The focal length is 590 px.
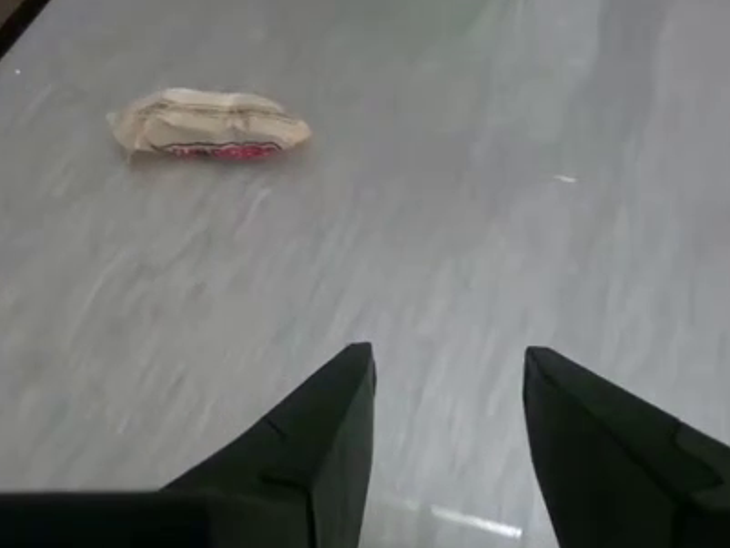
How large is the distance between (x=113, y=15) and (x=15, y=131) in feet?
0.267

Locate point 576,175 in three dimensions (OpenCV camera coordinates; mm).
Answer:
(93, -43, 255)

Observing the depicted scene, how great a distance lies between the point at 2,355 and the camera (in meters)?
0.216

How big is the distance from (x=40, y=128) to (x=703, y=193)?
0.292m

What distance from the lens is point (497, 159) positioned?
25.9 cm

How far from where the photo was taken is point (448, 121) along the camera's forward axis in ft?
0.885

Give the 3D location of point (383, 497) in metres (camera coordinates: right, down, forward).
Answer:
(0.006, 0.073, 0.193)

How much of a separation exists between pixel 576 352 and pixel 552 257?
0.041m

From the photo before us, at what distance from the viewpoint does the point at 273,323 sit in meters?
0.222

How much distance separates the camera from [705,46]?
0.968 feet

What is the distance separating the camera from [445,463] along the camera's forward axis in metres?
0.198

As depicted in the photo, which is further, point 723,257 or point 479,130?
point 479,130

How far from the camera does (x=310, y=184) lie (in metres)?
0.252

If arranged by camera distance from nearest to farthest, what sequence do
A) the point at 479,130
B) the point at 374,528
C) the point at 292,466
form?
the point at 292,466
the point at 374,528
the point at 479,130

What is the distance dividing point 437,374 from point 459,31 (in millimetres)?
182

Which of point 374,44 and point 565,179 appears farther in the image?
point 374,44

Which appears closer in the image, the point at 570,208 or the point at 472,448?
the point at 472,448

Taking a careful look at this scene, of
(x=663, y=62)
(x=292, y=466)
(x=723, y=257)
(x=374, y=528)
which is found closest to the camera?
(x=292, y=466)

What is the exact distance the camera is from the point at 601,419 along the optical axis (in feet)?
0.243

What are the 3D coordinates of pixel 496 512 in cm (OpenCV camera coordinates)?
(4.3, 7.8, 19.1)

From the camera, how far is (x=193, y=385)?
211mm

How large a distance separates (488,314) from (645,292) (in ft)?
0.211
